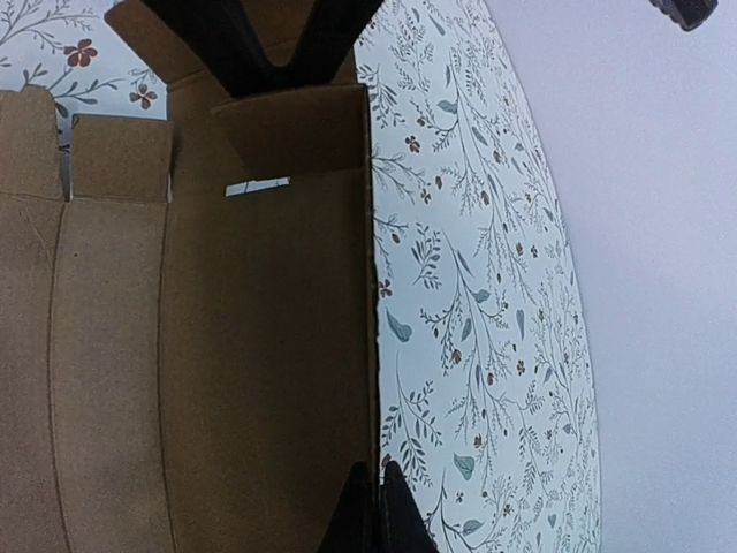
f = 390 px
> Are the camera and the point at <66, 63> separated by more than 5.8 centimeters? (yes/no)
yes
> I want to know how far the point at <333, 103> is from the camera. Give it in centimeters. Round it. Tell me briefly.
It's 10 centimeters away.
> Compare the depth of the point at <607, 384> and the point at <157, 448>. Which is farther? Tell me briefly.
The point at <607, 384> lies farther out.
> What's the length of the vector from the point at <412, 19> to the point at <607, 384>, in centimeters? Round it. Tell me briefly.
Around 56 centimeters, point to point.
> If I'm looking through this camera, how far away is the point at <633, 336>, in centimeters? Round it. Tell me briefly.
Around 47 centimeters.
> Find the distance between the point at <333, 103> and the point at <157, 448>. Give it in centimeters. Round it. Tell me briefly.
~15 centimeters
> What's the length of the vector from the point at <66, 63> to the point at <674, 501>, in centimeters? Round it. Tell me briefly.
Looks like 83 centimeters.
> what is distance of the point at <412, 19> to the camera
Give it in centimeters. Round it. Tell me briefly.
Estimated at 36 centimeters.
